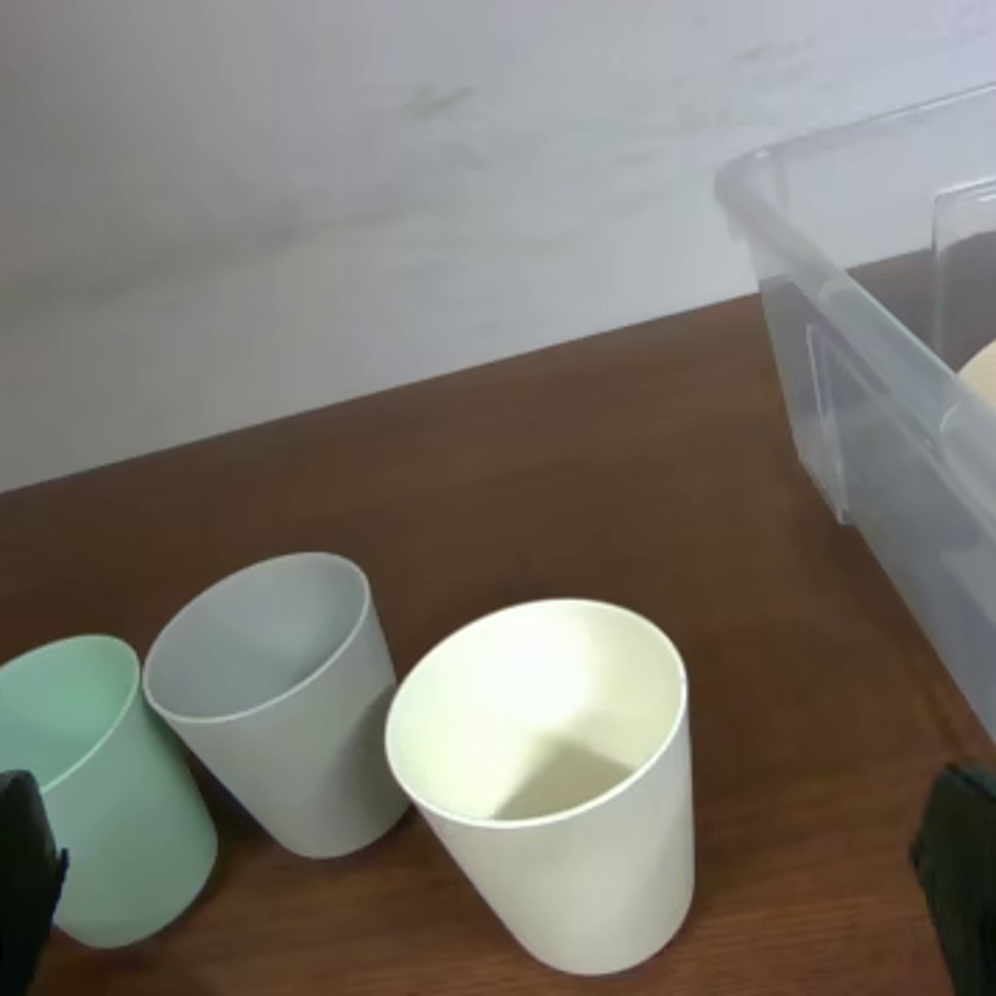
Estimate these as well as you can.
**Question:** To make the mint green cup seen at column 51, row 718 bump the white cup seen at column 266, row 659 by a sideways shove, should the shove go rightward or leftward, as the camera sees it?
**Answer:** Rightward.

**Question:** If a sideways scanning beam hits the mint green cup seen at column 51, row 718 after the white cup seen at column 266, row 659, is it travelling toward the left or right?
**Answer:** Left.

